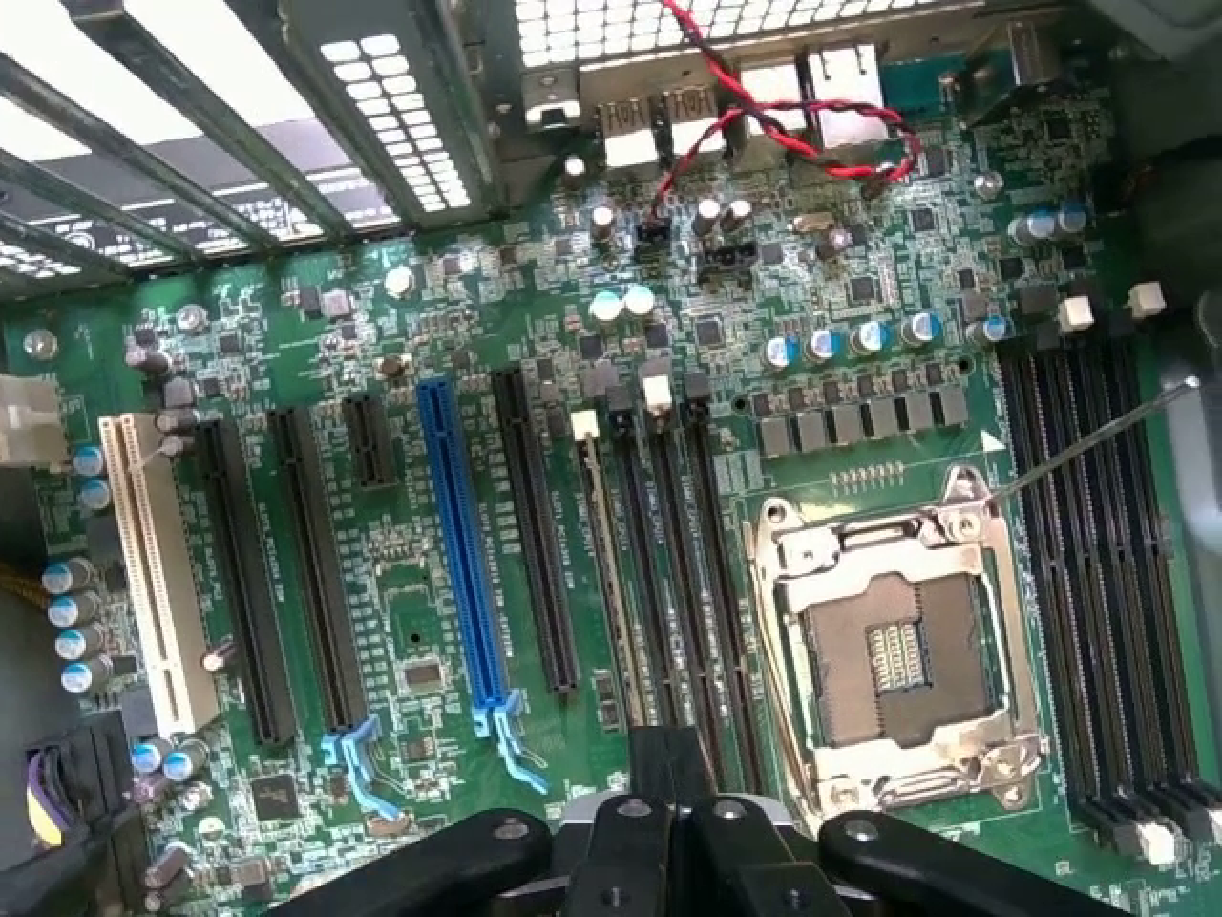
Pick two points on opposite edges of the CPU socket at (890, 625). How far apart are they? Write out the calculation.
Physical size: about 8.4 cm
Edge pixels: (873, 516), (918, 803)
Apparent size = sqrt((918 - 873)^2 + (803 - 516)^2) = 291 px
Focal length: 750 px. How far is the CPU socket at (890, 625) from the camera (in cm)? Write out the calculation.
Distance = focal length * physical size / apparent size = 750 * 8.4 / 291 = 21.6 cm
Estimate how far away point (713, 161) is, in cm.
21.0
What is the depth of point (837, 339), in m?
0.208
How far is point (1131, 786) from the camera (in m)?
0.218
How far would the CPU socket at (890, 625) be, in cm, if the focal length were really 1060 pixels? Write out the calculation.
Distance = focal length * physical size / apparent size = 1060 * 8.4 / 291 = 30.6 cm
